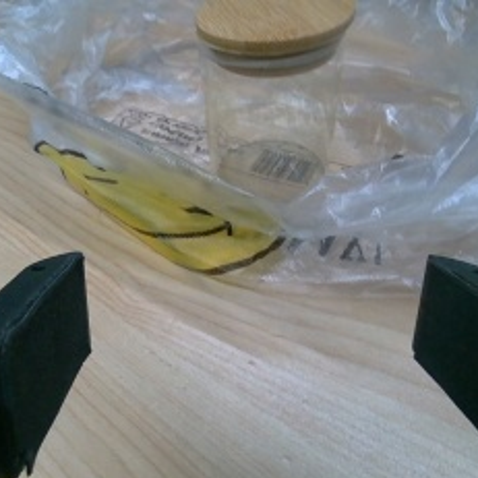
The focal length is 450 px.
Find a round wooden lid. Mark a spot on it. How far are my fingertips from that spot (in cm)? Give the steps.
Where the fingertips would meet: pixel (247, 274), depth ~ 11.2 cm
Round wooden lid: pixel (276, 21), depth ~ 17.9 cm
Forward = object depth - fingertip depth = 17.9 - 11.2 = 6.7 cm
Right of the fingertips ~ 1.7 cm
Down from the fingertips ~ -9.7 cm
Total distance = sqrt(forward**2 + right**2 + down**2) = sqrt(6.7**2 + 1.7**2 + (-9.7)**2) = 11.9 cm
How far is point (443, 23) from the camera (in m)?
0.19
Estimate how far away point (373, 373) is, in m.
0.17
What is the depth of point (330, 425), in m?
0.16
